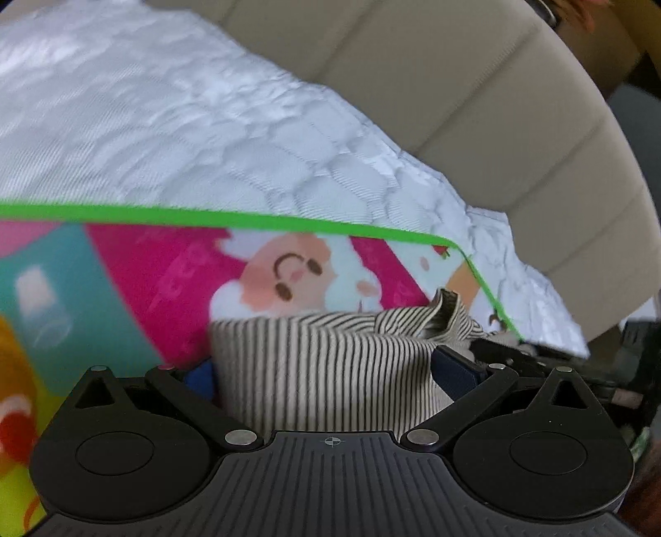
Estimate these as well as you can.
> Which one is more distant from the lens: point (327, 197) or point (93, 193)?
Point (327, 197).
> Point (78, 250): more than 0.3 m from the lens or not? Write 1 for yes and 0 for no.
0
> Point (279, 171) vs point (479, 474): how much deeper into the scene is the first? Report lengths in m. Round it.
0.20 m.
> camera to point (366, 173) distance pls
Report lengths in m. Round it.
0.32 m.
> Tell me the distance from the viewpoint to point (497, 376). Report lengths in m. Round it.
0.09 m.
> Please estimate how far point (327, 197) lies from point (497, 376). Report lengths in m. Round it.
0.21 m.
> Using depth, how far is point (279, 171) from point (366, 173)? Report lengths in m. Round it.
0.11 m.
